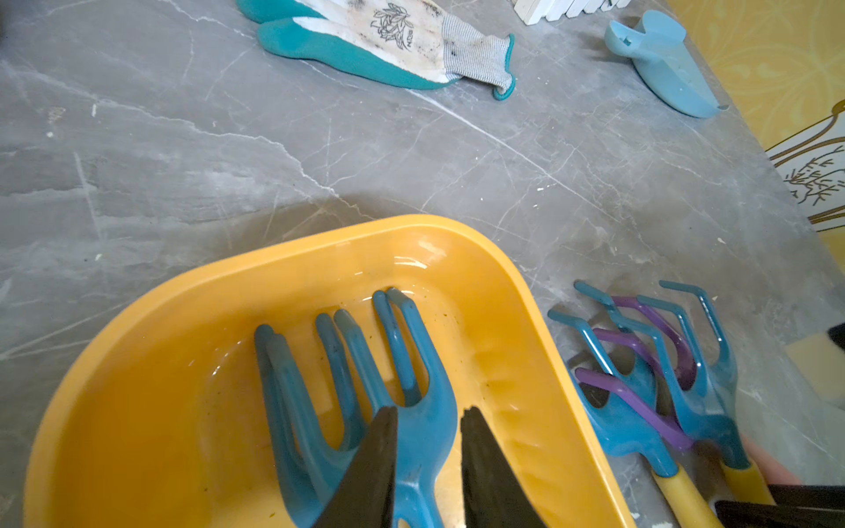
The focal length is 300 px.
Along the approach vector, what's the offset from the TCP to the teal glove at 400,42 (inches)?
8.7 in.
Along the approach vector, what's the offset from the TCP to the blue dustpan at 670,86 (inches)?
12.5 in.
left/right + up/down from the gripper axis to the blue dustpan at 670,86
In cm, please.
28.0 cm to the right and 9.8 cm up.
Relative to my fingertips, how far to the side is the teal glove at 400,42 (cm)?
1.9 cm to the left.
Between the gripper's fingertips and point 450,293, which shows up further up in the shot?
Point 450,293.
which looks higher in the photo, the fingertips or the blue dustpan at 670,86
The blue dustpan at 670,86.
